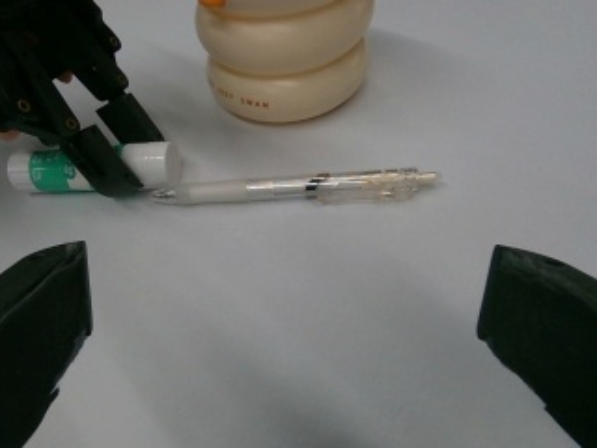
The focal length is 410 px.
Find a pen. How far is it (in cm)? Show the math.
Location: (381, 183)
Edges: (154, 201), (435, 181)
Span in the image = √((435 − 154)² + (201 − 181)²) = 282 px
True span ≈ 14.4 cm
Depth = focal length × true span ÷ span in the image = 410 × 14.4 ÷ 282 = 20.9 cm
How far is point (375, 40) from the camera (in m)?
0.292
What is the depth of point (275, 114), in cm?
23.5
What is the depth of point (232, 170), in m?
0.229
